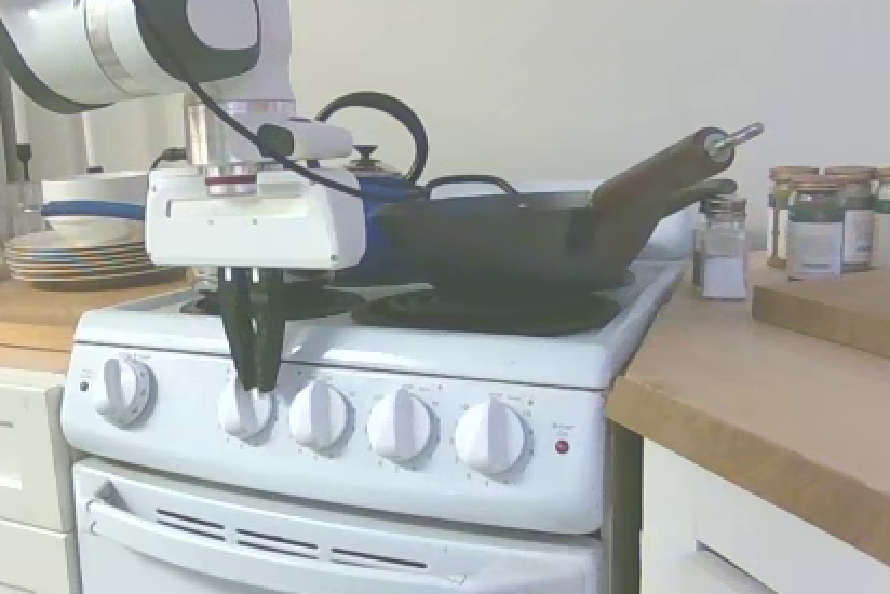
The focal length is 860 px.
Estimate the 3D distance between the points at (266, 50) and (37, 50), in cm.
15.9
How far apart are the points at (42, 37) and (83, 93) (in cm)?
4.5
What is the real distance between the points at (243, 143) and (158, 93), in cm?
7.1
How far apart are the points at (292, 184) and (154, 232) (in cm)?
15.3
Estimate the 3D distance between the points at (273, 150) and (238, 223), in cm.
7.4
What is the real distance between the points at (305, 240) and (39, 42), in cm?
22.6
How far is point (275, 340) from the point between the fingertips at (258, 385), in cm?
4.0
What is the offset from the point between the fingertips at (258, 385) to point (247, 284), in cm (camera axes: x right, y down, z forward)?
-0.7, -8.2, -1.8
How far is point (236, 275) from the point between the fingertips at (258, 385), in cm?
9.0
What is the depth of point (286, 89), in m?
0.643
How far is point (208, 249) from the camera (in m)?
0.673
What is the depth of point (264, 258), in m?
0.641
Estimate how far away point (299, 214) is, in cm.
61.9
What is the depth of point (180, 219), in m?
0.688
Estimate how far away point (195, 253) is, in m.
0.681
